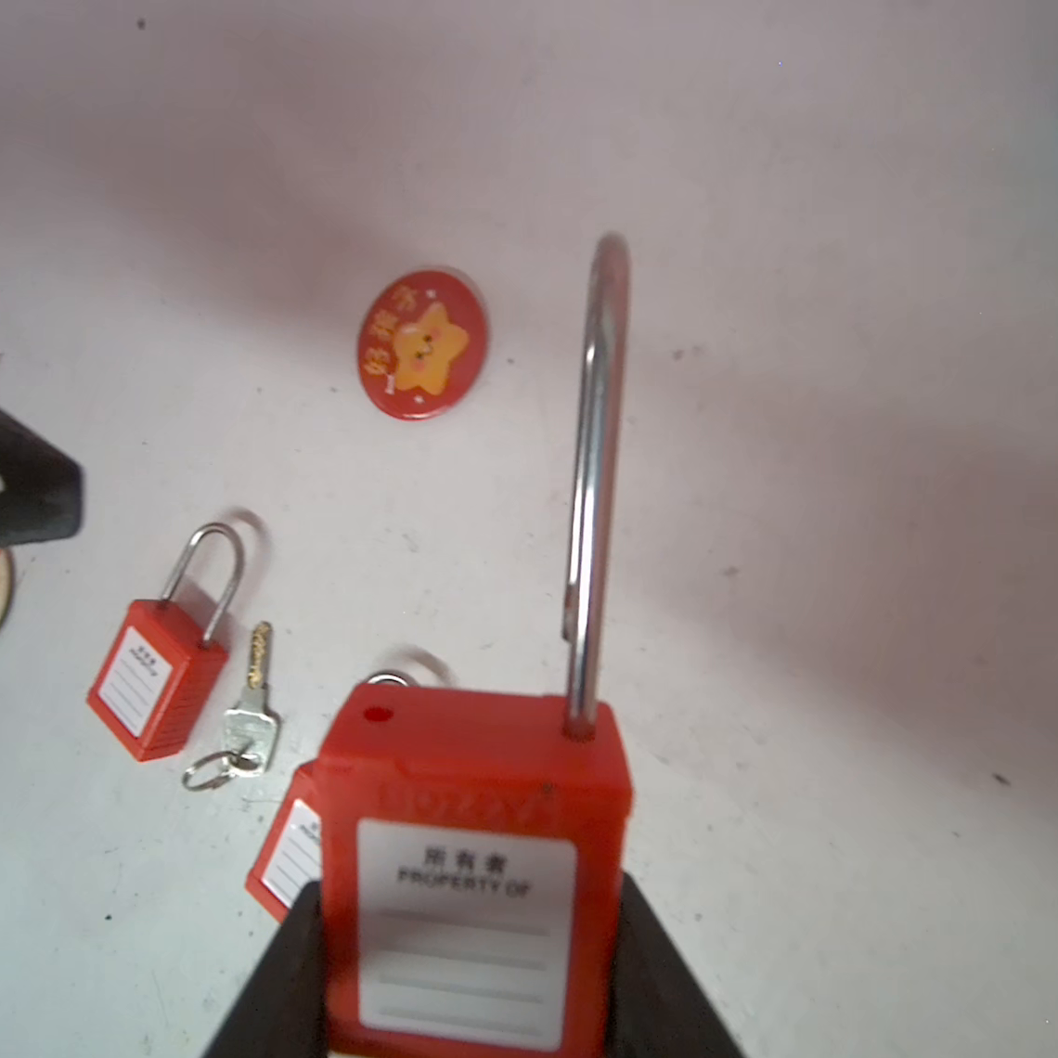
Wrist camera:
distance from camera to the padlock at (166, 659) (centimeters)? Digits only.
23.2
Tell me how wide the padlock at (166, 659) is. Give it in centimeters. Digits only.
4.1
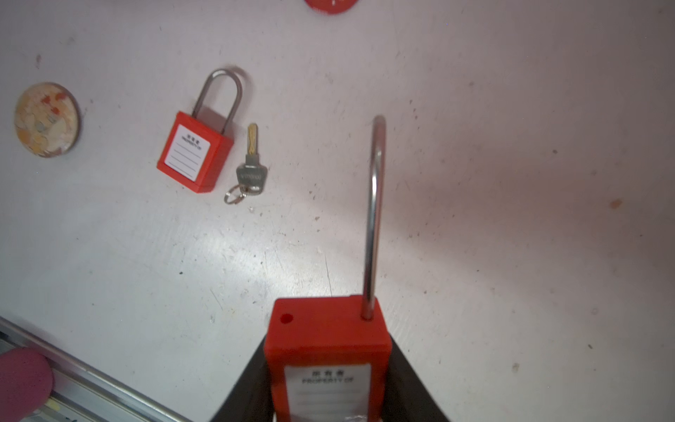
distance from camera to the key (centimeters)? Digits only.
19.0
